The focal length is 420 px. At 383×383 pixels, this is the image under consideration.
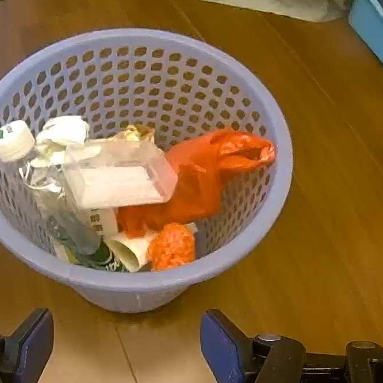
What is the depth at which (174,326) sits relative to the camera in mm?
425

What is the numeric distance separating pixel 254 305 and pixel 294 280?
2.34 inches

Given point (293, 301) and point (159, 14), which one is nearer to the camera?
point (293, 301)

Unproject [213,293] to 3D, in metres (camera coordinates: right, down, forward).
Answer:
(0.026, 0.110, 0.449)

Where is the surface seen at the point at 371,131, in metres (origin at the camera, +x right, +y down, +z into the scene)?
(0.288, -0.094, 0.615)

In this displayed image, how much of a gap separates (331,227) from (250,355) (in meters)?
0.455

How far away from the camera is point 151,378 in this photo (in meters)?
0.393

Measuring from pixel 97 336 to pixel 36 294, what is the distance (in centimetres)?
8.0

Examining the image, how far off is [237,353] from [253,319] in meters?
0.369

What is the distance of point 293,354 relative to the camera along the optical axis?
8.5 cm

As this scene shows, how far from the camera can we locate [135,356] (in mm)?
402

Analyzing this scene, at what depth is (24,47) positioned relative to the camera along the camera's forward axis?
58.1 cm

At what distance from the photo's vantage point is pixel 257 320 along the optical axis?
0.442 m

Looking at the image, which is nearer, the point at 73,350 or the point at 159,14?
the point at 73,350

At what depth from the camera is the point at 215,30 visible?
65.6 cm

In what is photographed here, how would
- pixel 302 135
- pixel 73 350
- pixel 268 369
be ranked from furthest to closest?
1. pixel 302 135
2. pixel 73 350
3. pixel 268 369

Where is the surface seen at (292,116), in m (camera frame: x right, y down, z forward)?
(0.150, -0.109, 0.596)

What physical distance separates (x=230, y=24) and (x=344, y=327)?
1.636 ft

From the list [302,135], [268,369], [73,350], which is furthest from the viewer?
[302,135]

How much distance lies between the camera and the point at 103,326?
410mm

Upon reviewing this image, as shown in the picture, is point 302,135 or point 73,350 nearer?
point 73,350

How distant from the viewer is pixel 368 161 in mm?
584

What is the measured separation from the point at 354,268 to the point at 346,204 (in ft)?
0.291
